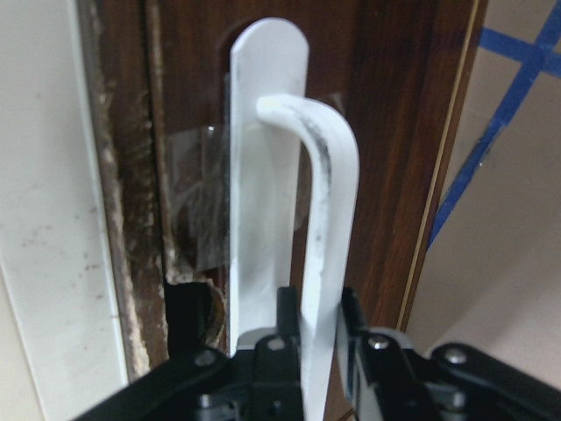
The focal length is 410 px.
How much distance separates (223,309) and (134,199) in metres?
0.060

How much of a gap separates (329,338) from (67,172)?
96 millimetres

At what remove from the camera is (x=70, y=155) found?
10.5cm

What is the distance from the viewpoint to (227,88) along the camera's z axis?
4.66 inches

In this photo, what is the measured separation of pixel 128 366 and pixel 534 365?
0.237 meters

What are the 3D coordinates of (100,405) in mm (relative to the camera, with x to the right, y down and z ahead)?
(-40, 42, 88)

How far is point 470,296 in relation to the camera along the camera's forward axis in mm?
269

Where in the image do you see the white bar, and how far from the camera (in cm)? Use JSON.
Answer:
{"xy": [329, 175], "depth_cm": 11.3}

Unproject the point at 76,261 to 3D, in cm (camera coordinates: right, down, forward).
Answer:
(-6.0, 1.5, 11.7)

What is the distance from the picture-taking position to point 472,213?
25.2cm

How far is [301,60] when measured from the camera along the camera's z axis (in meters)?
0.131

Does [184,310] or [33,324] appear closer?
[33,324]

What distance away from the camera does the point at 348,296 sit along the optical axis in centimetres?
14.2

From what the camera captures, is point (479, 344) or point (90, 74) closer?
point (90, 74)

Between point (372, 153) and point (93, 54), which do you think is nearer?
point (93, 54)

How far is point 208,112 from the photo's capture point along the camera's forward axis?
11.7 cm

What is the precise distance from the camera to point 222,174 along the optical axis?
129 mm

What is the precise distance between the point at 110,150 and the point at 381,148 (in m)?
0.131
